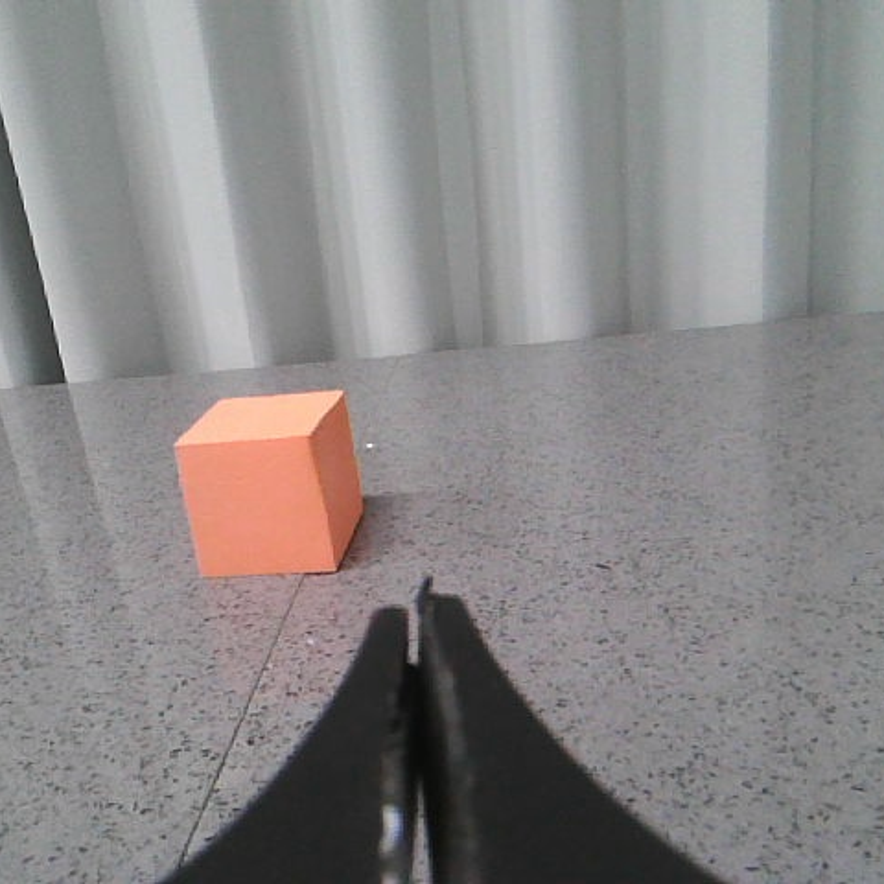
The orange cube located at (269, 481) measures 0.08 m across.
